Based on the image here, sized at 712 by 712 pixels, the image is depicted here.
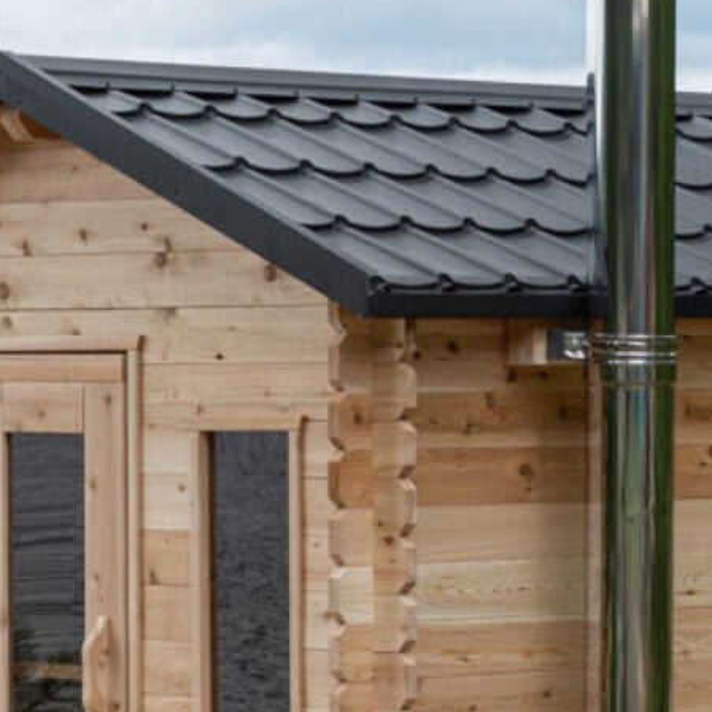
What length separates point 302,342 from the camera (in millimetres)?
12744

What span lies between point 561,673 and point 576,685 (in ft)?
0.26

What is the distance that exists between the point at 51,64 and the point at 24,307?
0.62 m

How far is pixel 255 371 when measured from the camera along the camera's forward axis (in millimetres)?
12943

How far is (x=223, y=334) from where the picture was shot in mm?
13074

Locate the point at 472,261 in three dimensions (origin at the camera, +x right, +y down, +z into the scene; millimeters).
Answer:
(263, -213, 12549)

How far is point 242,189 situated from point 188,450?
872mm

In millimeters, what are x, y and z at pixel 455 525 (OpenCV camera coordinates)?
(226, 385, 12689)

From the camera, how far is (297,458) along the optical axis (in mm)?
12779

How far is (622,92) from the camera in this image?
1304 centimetres

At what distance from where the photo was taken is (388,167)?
44.4 ft

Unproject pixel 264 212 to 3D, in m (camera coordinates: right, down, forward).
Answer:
(-0.20, -0.32, 12.34)

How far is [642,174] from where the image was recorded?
12.9 m

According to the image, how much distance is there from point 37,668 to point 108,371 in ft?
2.75

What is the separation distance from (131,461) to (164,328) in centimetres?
33

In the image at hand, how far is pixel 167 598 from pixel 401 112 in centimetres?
185

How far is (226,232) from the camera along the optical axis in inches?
492

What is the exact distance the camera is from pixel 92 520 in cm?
1356
